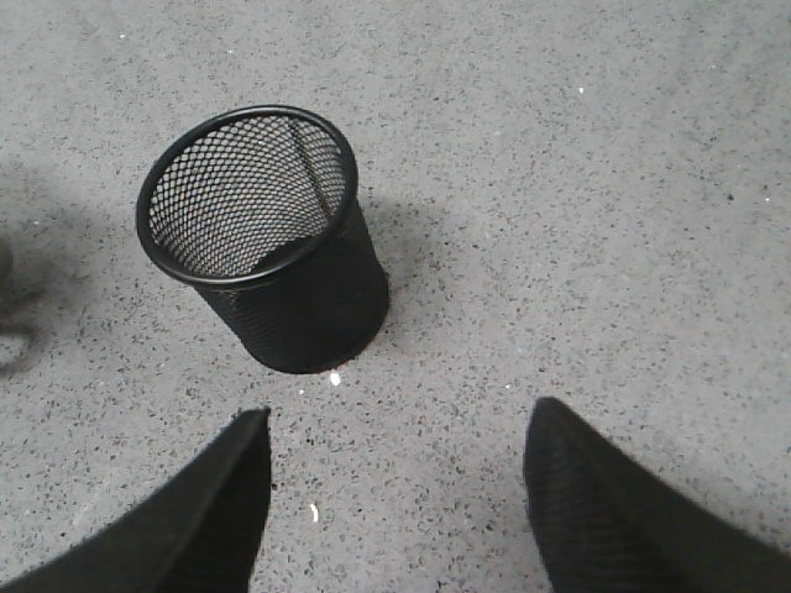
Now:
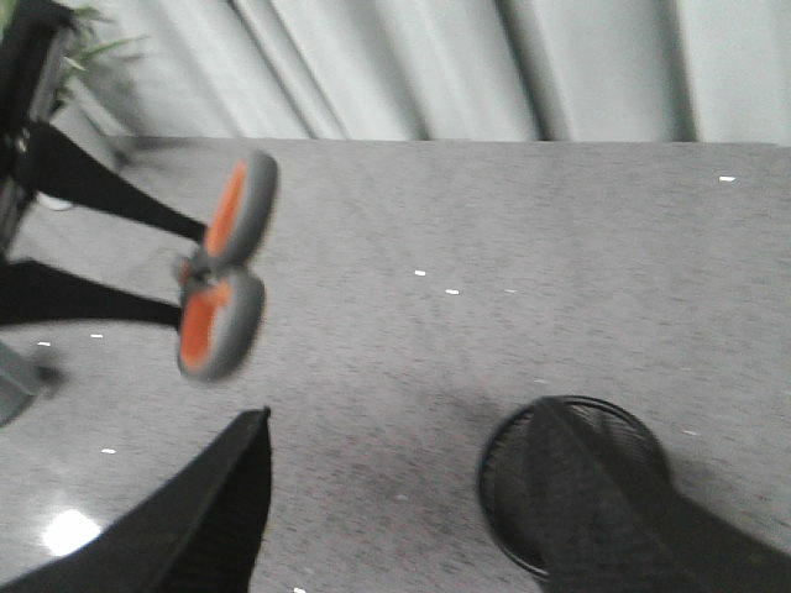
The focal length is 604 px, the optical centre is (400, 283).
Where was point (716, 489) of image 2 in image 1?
[424, 226]
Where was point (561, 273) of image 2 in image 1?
[287, 30]
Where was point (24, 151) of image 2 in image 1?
out of view
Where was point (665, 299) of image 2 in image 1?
[392, 54]
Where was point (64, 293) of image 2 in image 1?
moved
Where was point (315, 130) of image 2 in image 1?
out of view
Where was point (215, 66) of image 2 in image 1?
out of view
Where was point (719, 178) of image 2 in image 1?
out of view
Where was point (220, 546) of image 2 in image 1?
on the gripper
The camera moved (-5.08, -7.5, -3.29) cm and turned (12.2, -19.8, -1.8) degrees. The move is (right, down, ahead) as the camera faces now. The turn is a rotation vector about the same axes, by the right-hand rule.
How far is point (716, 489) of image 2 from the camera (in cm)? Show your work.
In image 1: (424, 226)
Lens distortion: small
Without the rotation = (424, 226) rotated by (-12.2, 19.8, 1.8) degrees = (646, 361)
Parallax in y = 361 - 489 = -128 px
Pixels from centre = 361 - 283 = 78 px
Depth = (focal length * move down - pixels from centre * move ahead) / parallax = (604 * (-7.5) - 78 * (-3.29)) / (-128) = (-4530 - (-256.62)) / (-128) = -4273.38 / (-128) = 33.4 cm
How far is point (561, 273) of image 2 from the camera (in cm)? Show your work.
In image 1: (287, 30)
Lens distortion: small
Without the rotation = (287, 30) rotated by (-12.2, 19.8, 1.8) degrees = (505, 172)
Parallax in y = 172 - 273 = -101 px
Pixels from centre = 172 - 283 = -111 px
Depth = (focal length * move down - pixels from centre * move ahead) / parallax = (604 * (-7.5) - (-111) * (-3.29)) / (-101) = (-4530 - 365.19) / (-101) = -4895.19 / (-101) = 48.5 cm
